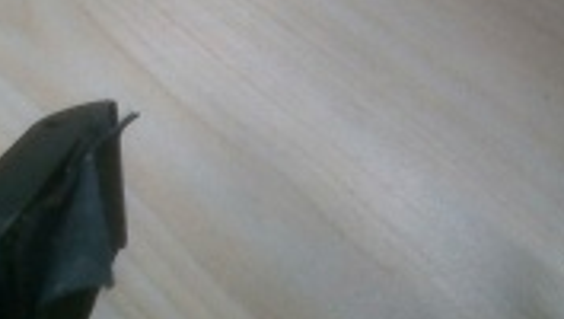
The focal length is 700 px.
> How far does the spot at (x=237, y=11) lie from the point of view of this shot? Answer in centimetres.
15.6 cm
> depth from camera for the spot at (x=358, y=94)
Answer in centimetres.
14.4 cm
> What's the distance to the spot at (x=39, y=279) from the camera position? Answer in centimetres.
6.6 cm
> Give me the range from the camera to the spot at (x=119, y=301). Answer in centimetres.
13.2 cm
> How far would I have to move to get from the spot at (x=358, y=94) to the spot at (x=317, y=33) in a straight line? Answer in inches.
0.7 in
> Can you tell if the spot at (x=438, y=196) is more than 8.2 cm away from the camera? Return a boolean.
True
